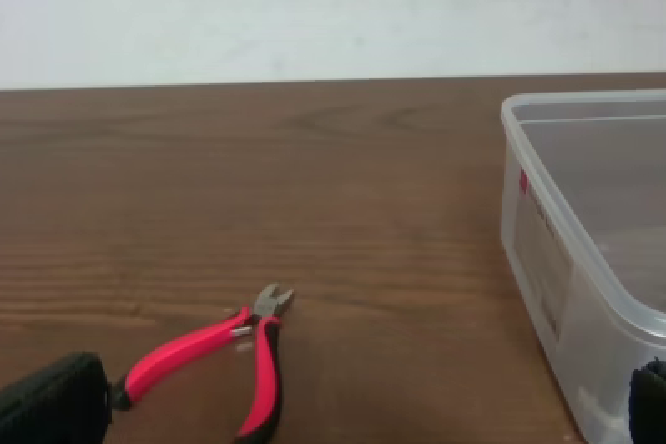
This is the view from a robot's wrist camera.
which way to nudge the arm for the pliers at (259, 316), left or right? Left.
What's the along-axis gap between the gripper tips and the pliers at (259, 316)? 6.9 in.
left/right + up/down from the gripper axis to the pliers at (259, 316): Left: 2.5 in / down: 5.0 in.
